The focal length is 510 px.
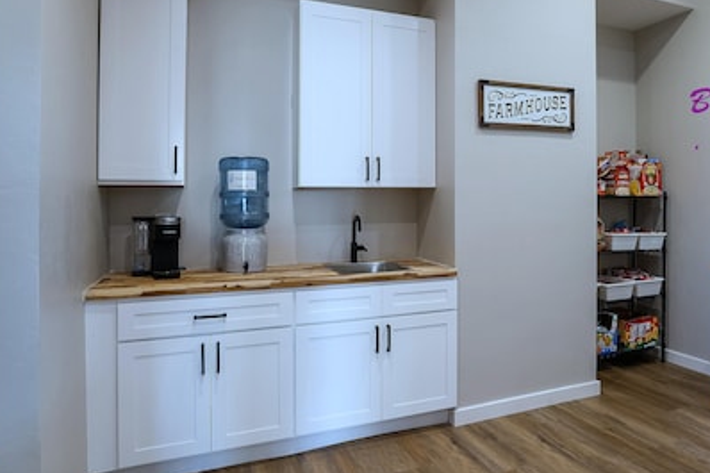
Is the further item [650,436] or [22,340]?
[650,436]

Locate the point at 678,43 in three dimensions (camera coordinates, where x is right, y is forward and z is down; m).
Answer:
(2.48, 3.54, -1.48)

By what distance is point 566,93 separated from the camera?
3.10 m

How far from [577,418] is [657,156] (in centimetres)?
222

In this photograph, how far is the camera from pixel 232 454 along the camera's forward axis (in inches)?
106

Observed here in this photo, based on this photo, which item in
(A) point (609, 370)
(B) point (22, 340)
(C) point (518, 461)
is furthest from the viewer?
(A) point (609, 370)

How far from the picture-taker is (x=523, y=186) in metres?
3.06

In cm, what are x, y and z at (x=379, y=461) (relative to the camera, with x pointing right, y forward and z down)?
(14, 262, 112)

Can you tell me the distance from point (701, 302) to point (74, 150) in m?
3.93

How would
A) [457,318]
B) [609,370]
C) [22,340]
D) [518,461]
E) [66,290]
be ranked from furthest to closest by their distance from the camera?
[609,370], [457,318], [518,461], [66,290], [22,340]

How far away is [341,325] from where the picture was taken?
2.75 meters

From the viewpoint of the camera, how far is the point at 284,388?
8.76 ft

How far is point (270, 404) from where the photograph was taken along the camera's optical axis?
2.65 meters

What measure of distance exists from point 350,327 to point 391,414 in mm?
553

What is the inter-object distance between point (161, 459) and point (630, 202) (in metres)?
3.74

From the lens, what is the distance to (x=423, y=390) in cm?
289

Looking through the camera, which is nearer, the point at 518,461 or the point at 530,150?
the point at 518,461

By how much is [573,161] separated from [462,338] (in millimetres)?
1352

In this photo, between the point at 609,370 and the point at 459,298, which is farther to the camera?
the point at 609,370

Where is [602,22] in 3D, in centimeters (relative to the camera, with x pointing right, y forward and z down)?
(199, 382, -173)

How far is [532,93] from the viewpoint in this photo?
119 inches

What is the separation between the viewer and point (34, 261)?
5.74 ft

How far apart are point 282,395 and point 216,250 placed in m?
0.96
